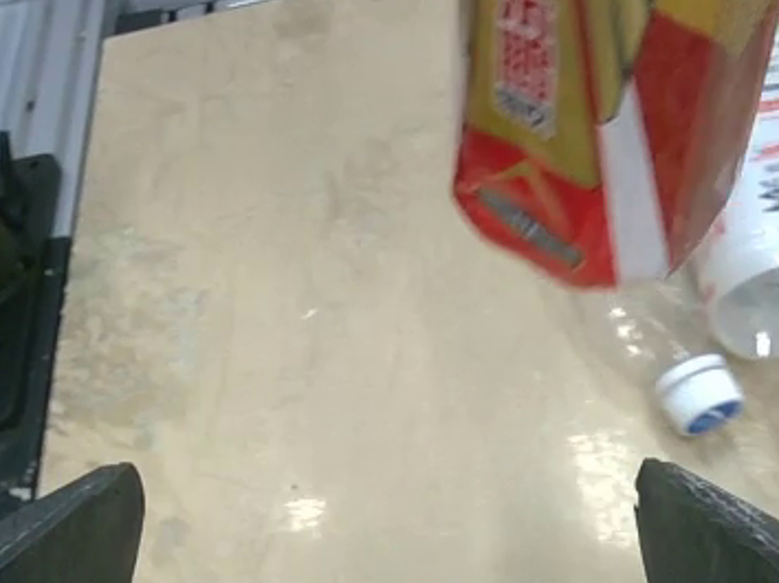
Which side should I shove the labelled bottle near <645, 331> from, right or left, so it slides out of the frame across the closer side edge?
left

If the image is split into two equal columns numbered 0 and 1 from the left, which holds the white cap near <698, 392>, column 0 or column 1?
column 1

